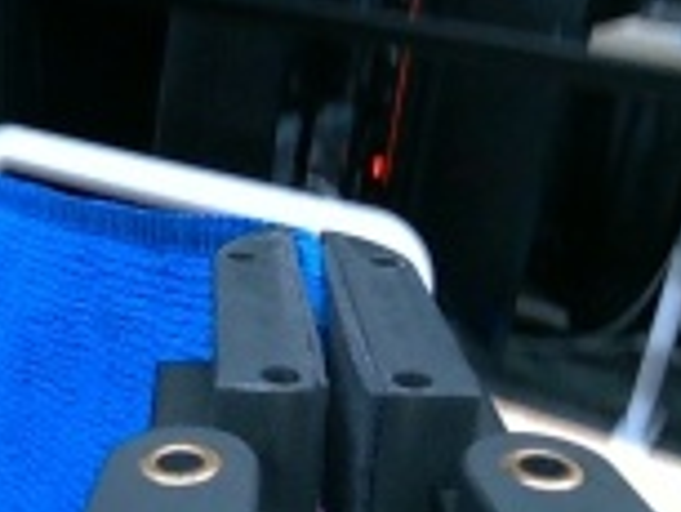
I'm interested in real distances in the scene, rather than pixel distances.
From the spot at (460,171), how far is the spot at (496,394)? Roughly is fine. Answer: 0.4 meters
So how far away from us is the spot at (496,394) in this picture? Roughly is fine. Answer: 1.9 meters
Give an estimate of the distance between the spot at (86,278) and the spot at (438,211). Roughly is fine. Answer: 1.9 meters
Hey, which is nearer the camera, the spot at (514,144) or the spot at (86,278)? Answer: The spot at (86,278)
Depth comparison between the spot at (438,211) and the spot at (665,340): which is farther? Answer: The spot at (438,211)
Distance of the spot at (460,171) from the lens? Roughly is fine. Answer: 2.0 meters
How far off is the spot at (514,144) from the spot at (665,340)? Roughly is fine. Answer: 0.4 meters
